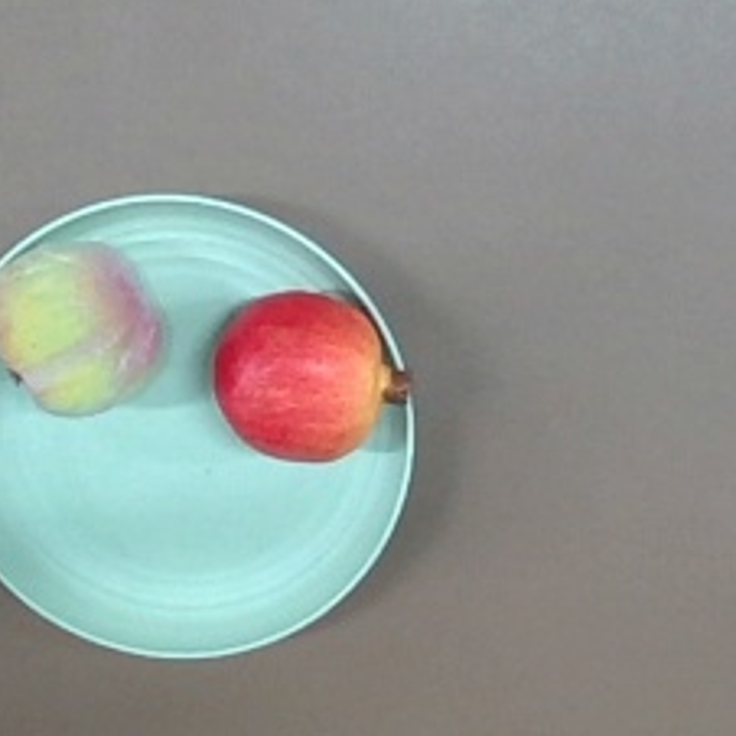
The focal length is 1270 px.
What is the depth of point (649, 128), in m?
0.586
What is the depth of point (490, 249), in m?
0.600
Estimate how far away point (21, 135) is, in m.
0.588
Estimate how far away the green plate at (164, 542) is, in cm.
61.7
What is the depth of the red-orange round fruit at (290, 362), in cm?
56.1
